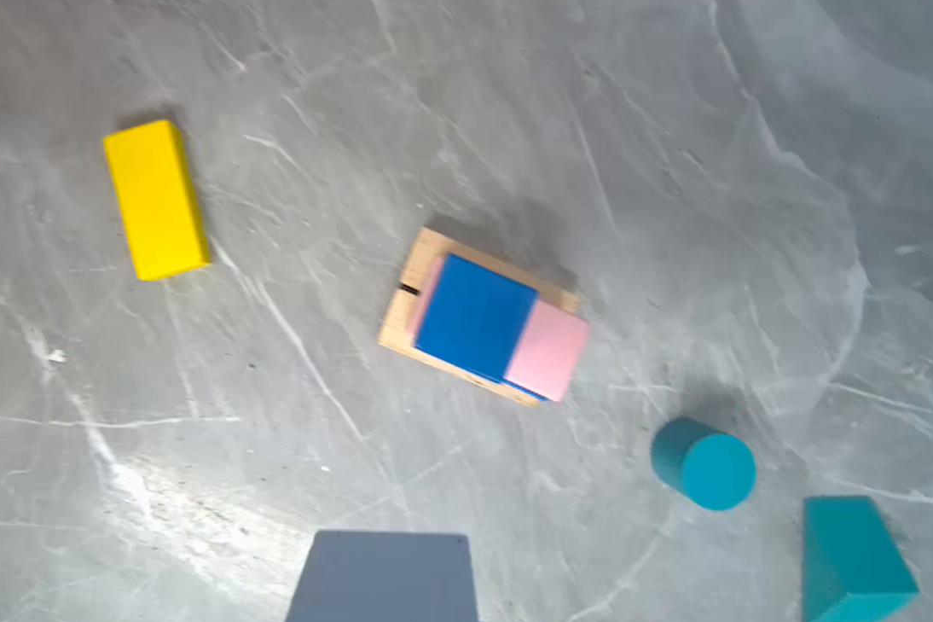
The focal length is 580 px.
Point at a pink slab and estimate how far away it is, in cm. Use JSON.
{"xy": [550, 351], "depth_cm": 20.4}
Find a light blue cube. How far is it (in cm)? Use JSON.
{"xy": [385, 594], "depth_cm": 9.5}
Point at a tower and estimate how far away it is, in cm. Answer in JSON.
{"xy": [476, 316], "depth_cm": 17.6}
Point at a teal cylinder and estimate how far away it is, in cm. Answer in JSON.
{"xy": [702, 465], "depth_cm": 23.4}
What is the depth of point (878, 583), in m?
0.237
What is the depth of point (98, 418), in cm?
27.3
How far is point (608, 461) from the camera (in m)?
0.265
